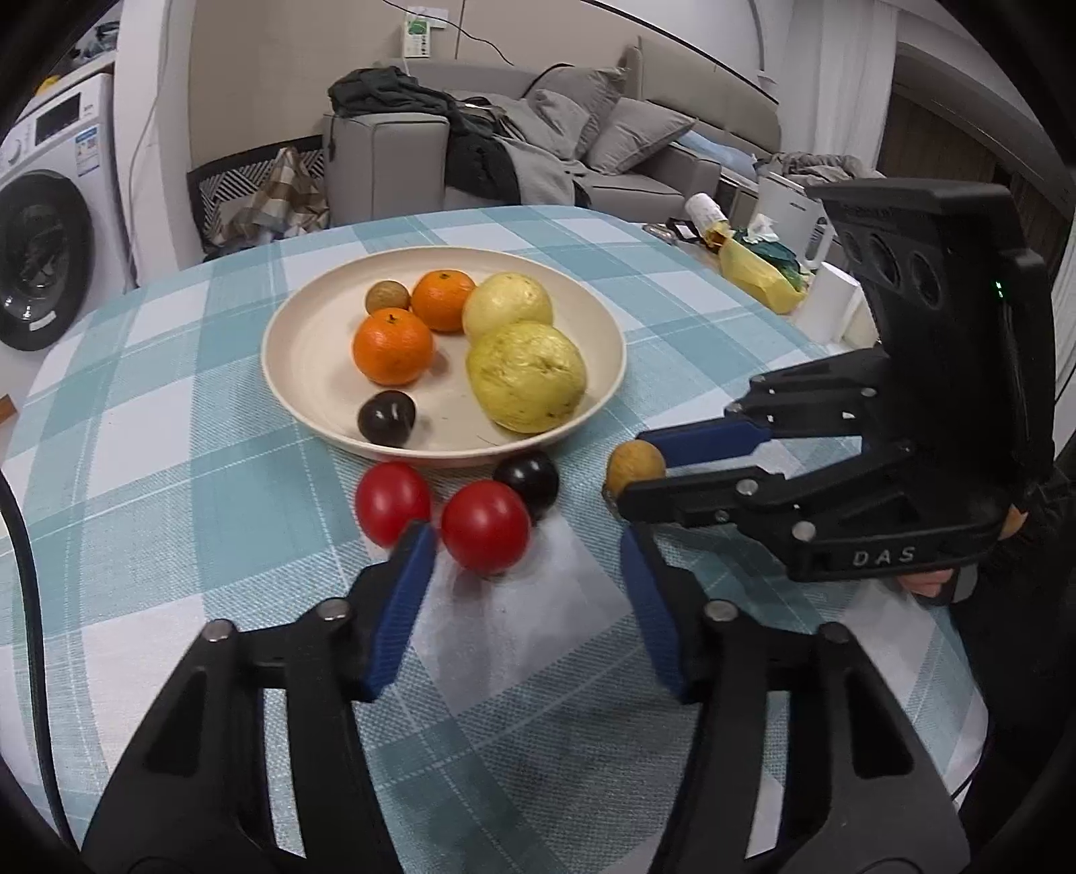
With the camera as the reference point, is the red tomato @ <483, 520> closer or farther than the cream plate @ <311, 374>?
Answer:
closer
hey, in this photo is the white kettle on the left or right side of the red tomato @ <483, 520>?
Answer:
right
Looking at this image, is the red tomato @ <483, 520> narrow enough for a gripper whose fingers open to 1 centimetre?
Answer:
nope
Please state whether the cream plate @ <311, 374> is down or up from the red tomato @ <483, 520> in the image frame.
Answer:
up
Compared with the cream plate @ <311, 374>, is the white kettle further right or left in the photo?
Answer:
right
